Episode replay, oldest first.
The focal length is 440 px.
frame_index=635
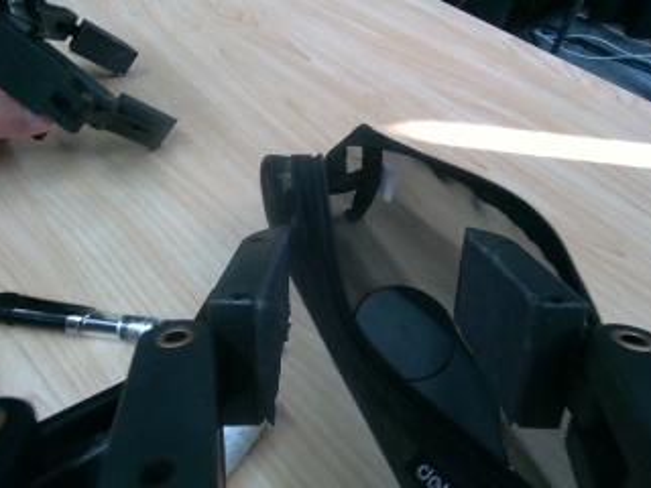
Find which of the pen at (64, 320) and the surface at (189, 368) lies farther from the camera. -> the pen at (64, 320)
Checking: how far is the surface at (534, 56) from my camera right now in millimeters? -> 404 mm
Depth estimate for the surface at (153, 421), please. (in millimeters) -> 52 mm
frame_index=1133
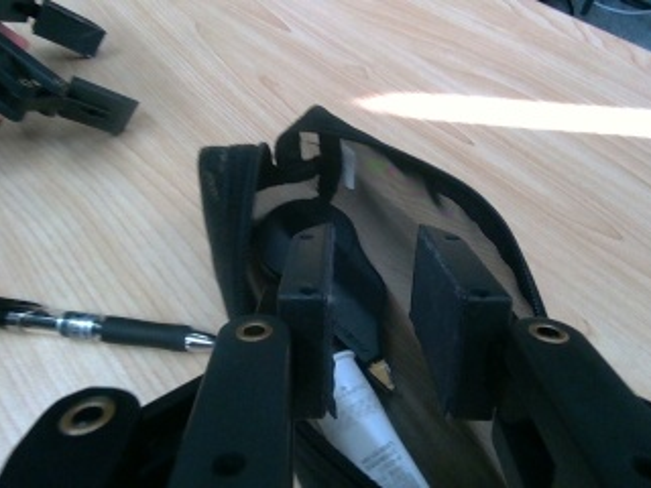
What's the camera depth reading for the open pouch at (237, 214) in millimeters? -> 148 mm
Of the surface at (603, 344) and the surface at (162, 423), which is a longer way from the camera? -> the surface at (603, 344)
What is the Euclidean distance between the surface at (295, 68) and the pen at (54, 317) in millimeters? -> 225 mm
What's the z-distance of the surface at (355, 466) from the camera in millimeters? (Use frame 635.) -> 179 mm
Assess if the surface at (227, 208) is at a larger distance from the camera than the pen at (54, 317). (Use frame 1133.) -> no
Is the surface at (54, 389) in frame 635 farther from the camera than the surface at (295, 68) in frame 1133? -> no
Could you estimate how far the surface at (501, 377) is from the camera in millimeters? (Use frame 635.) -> 83 mm
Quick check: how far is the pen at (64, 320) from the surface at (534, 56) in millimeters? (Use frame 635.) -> 426 mm
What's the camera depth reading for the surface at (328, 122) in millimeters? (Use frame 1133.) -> 198 mm
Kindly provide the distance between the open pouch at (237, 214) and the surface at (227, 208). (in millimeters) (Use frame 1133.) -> 6 mm
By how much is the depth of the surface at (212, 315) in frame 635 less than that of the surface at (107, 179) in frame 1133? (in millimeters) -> 183 mm
